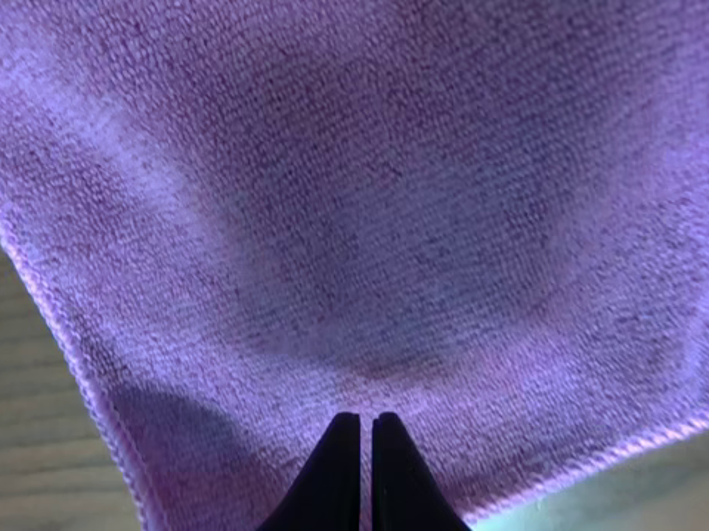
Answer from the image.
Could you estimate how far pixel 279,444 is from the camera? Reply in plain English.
From where the picture was taken, pixel 279,444 is about 113 millimetres away.
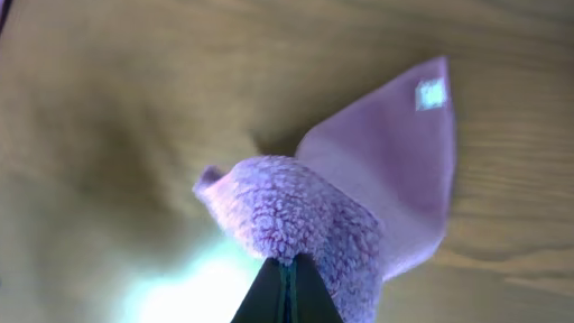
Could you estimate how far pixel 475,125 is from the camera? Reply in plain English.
From where the picture was taken, pixel 475,125 is about 330 millimetres away.
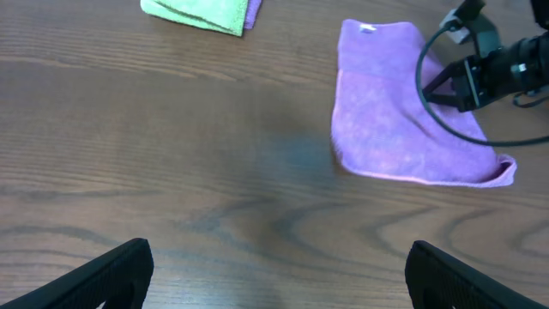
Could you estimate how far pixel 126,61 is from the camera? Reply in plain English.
From where the picture was taken, pixel 126,61 is about 422 millimetres away.
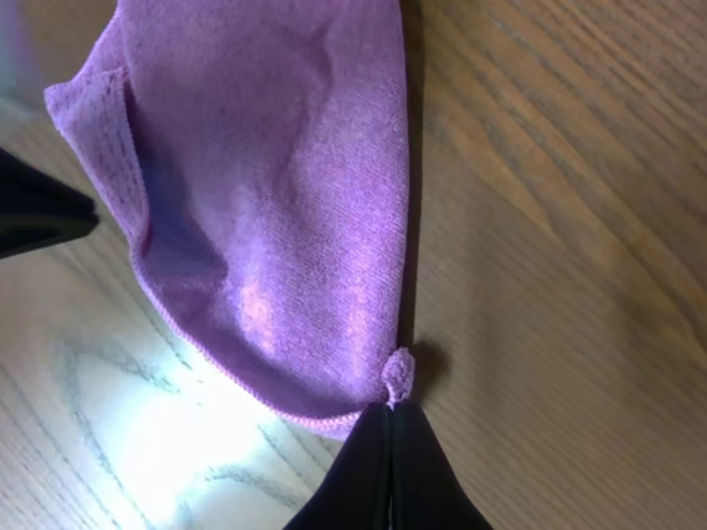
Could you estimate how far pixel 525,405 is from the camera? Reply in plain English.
From where the picture was taken, pixel 525,405 is about 228 millimetres away.
